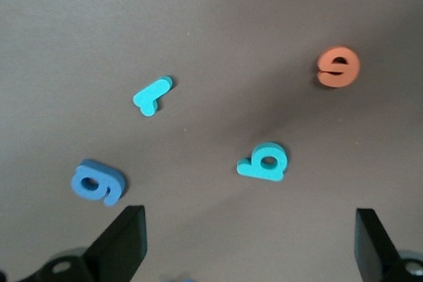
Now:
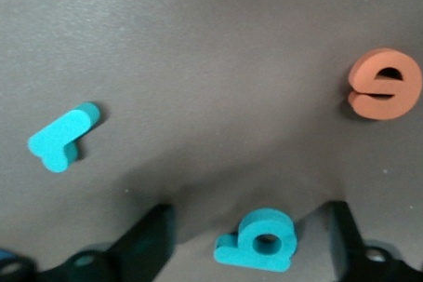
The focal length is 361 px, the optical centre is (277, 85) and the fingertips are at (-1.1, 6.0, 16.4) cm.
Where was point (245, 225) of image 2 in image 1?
[256, 151]
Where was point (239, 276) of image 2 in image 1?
[251, 185]
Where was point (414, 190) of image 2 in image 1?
[358, 132]
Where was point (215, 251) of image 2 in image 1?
[237, 167]
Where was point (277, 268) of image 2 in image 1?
[275, 178]
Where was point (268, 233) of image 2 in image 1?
[269, 155]
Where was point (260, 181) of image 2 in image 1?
[265, 124]
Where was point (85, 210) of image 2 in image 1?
[159, 142]
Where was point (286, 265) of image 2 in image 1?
[281, 177]
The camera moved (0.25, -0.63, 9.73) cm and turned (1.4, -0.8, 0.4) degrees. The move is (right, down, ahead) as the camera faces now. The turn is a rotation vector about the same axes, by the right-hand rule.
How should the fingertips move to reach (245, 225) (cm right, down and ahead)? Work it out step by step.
Same point in image 1: (256, 151)
Lens distortion: small
With the camera's turn undone = (256, 151) rotated by (-1.4, 0.8, -0.4) degrees = (261, 160)
Disparity in y = 160 - 225 = -65 px
Pixels from centre = 160 - 85 = 75 px
Depth = (focal length * move down - pixels from centre * move ahead) / disparity = (361 * (-0.63) - 75 * 9.73) / (-65) = (-227.43 - 729.75) / (-65) = -957.18 / (-65) = 14.7 cm
Right of the camera = (x - centre x) * depth / focal length = (245 - 277) * 14.7 / 361 = -1.3 cm
Down from the camera = (y - centre y) * depth / focal length = (225 - 85) * 14.7 / 361 = 5.7 cm
From the fingertips = (right, down, depth) - fingertips = (-1.3, 5.7, 14.7) - (-1.1, 6.0, 16.4) = (-0.2, -0.3, -1.7) cm
Between the fingers? yes
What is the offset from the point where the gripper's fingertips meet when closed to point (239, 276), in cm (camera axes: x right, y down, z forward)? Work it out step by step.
Same point in image 1: (251, 185)
Lens distortion: small
With the camera's turn undone = (251, 185) rotated by (-1.4, 0.8, -0.4) degrees = (257, 195)
Disparity in y = 195 - 276 = -81 px
Pixels from centre = 195 - 85 = 110 px
Depth = (focal length * move down - pixels from centre * move ahead) / disparity = (361 * (-0.63) - 110 * 9.73) / (-81) = (-227.43 - 1070.3) / (-81) = -1297.73 / (-81) = 16.0 cm
Right of the camera = (x - centre x) * depth / focal length = (239 - 277) * 16.0 / 361 = -1.7 cm
Down from the camera = (y - centre y) * depth / focal length = (276 - 85) * 16.0 / 361 = 8.5 cm
From the fingertips = (right, down, depth) - fingertips = (-1.7, 8.5, 16.0) - (-1.1, 6.0, 16.4) = (-0.6, 2.5, -0.4) cm
Between the fingers? no
